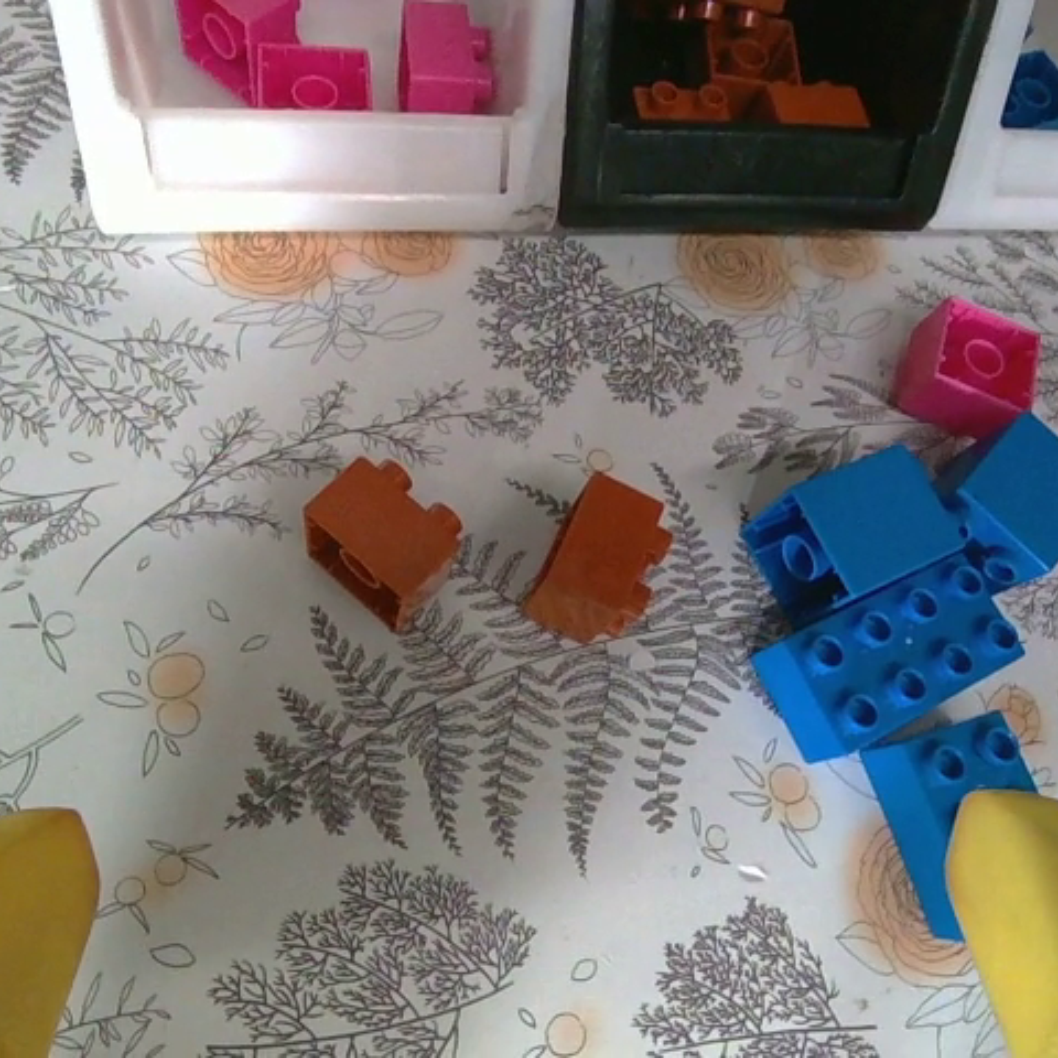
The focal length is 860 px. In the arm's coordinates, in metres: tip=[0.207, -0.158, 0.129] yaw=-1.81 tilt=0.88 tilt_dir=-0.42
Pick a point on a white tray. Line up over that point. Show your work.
White tray: at (320, 177)
Spot straight below the gripper: (415, 873)
Gap right in the image ~ -0.033 m
Gap up in the image ~ 0.165 m
Image right, in the arm's axes = (cos(yaw), sin(yaw)) = (cos(-1.81), sin(-1.81)) = (-0.237, -0.972)
Image up, in the arm's axes = (-sin(yaw), cos(yaw)) = (0.972, -0.237)
Move = gap right * image right + gap up * image up = -0.033 * (-0.237, -0.972) + 0.165 * (0.972, -0.237) = (0.168, -0.007) m
New position = tip + move = (0.207, -0.158) + (0.168, -0.007) = (0.375, -0.165) m
Distance to move = sqrt(0.168**2 + (-0.007)**2) = 0.168 m
Lined up already (within 0.02 m)? 0.168 >= 0.02, so no
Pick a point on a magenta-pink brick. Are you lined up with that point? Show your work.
Magenta-pink brick: at (966, 364)
Spot straight below the gripper: (415, 873)
Gap right in the image ~ 0.158 m
Gap up in the image ~ 0.138 m
Image right, in the arm's axes = (cos(yaw), sin(yaw)) = (cos(-1.81), sin(-1.81)) = (-0.237, -0.972)
Image up, in the arm's axes = (-sin(yaw), cos(yaw)) = (0.972, -0.237)
Move = gap right * image right + gap up * image up = 0.158 * (-0.237, -0.972) + 0.138 * (0.972, -0.237) = (0.097, -0.186) m
New position = tip + move = (0.207, -0.158) + (0.097, -0.186) = (0.304, -0.344) m
Distance to move = sqrt(0.097**2 + (-0.186)**2) = 0.210 m
Lined up (within 0.02 m)? 0.210 >= 0.02, so no
